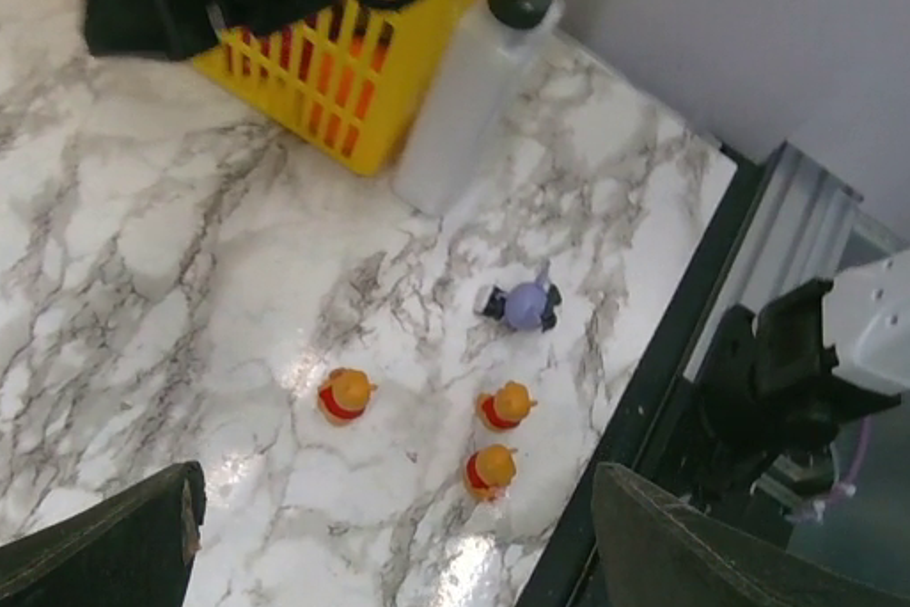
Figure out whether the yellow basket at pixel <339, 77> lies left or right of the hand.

left

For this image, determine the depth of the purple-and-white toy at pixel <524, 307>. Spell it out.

forty-nine centimetres

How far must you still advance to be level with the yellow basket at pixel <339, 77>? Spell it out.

thirty-five centimetres

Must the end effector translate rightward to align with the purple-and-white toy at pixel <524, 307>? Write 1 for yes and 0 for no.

1

